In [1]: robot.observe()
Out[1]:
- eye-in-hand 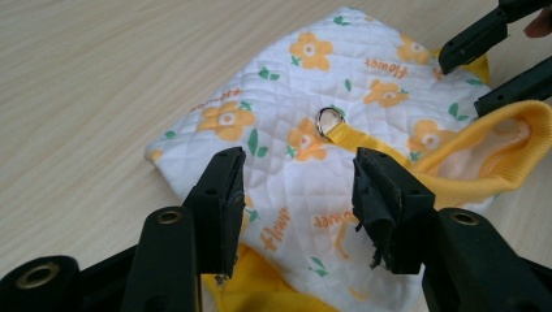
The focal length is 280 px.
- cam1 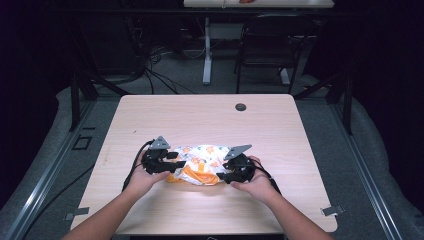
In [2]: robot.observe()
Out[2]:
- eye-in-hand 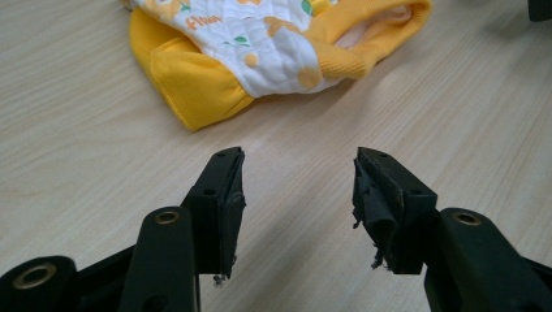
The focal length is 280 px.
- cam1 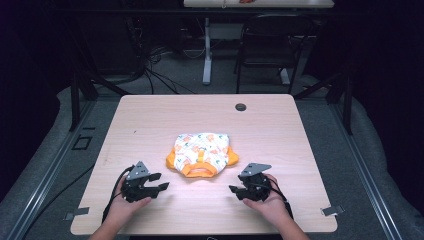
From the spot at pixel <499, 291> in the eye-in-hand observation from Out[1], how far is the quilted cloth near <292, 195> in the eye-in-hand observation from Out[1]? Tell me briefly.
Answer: Around 10.3 cm, point to point.
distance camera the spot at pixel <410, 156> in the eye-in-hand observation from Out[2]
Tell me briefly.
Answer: Approximately 16.1 cm.
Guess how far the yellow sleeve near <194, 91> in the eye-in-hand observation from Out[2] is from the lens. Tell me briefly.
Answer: 14.3 cm or so.
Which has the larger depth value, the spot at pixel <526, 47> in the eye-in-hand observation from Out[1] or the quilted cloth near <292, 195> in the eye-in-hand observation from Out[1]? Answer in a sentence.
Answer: The spot at pixel <526, 47> in the eye-in-hand observation from Out[1] is further.
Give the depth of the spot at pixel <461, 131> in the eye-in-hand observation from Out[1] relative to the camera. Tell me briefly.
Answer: Around 15.0 cm.
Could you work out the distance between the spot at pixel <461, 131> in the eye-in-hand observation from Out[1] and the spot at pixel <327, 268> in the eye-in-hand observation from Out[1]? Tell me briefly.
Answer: About 10.1 cm.
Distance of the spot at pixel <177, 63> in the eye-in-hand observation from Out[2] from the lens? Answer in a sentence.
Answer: Its depth is about 14.0 cm.
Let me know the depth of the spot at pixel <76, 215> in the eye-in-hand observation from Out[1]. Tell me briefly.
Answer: Roughly 15.4 cm.
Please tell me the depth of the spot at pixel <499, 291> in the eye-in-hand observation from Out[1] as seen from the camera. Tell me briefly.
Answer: 4.8 cm from the camera.
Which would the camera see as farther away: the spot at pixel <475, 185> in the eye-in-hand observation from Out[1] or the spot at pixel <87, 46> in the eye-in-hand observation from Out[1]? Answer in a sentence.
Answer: The spot at pixel <87, 46> in the eye-in-hand observation from Out[1] is further.
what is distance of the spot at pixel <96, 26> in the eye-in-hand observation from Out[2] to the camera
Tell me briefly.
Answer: Close to 20.1 cm.
